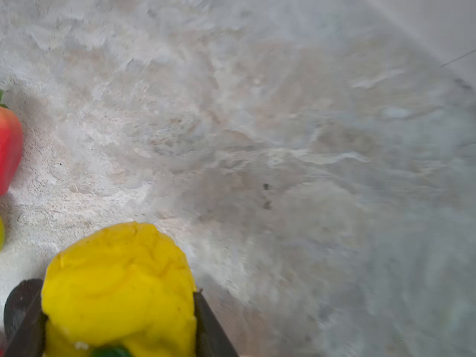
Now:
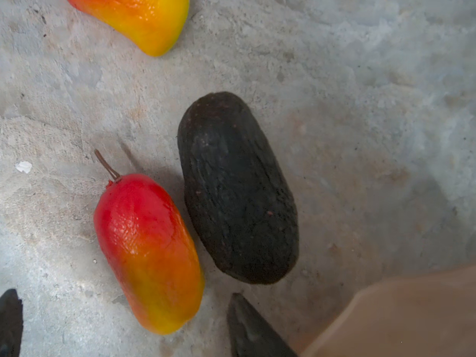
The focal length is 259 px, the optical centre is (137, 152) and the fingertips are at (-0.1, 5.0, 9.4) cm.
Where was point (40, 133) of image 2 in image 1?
out of view
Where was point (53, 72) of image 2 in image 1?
out of view
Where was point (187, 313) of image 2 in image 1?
out of view
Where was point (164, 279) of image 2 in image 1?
out of view
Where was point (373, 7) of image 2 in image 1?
[136, 176]
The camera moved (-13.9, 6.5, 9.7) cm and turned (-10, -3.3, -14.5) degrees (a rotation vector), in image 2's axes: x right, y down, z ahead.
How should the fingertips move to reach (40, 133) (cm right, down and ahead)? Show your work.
Match in image 1: out of view, so can't triangulate
Depth by eye ≈ 15.6 cm
Right of the camera = (x − centre x) × depth / focal length = (40 − 137) × 15.6 / 259 = -5.8 cm
Down from the camera = (y − centre y) × depth / focal length = (133 − 152) × 15.6 / 259 = -1.1 cm
From the fingertips = (right, down, depth) − fingertips = (-5.8, -1.1, 15.6) − (-0.1, 5.0, 9.4) = (-5.7, -6.1, 6.2) cm
Between the fingers? no
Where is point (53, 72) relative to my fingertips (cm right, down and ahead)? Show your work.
Match in image 1: out of view, so can't triangulate
Depth by eye ≈ 15.6 cm
Right of the camera ≈ -5.1 cm
Down from the camera ≈ -4.5 cm
From the fingertips = (right, down, depth) − fingertips = (-5.1, -4.5, 15.6) − (-0.1, 5.0, 9.4) = (-5.0, -9.5, 6.2) cm
Between the fingers? no
